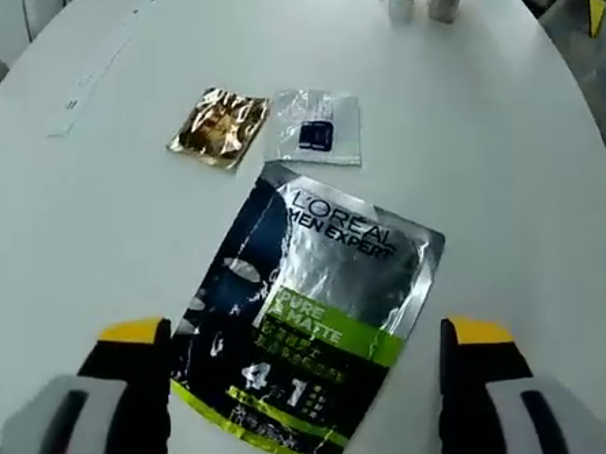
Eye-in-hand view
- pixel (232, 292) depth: 157 mm
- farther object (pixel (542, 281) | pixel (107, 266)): pixel (107, 266)
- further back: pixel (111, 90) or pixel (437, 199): pixel (111, 90)
